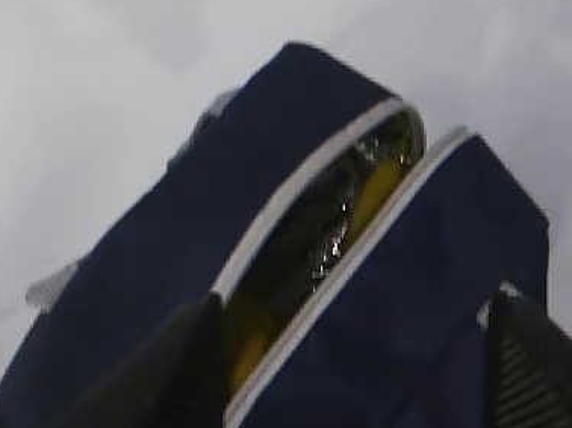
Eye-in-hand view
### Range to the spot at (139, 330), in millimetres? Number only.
276

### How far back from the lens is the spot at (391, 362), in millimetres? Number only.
277

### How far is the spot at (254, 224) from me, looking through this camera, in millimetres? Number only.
264

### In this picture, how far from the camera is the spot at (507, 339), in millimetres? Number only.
104

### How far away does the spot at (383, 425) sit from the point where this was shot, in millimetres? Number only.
275

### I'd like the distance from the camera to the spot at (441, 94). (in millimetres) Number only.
517

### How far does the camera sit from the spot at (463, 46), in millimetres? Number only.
527

